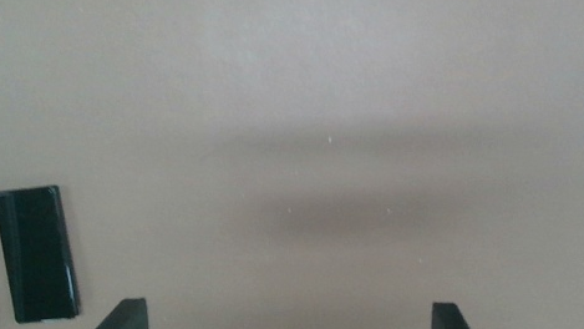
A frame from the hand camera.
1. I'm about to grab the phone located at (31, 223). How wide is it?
7.6 cm.
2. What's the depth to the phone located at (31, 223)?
54.7 cm.
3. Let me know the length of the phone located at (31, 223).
15.6 cm.
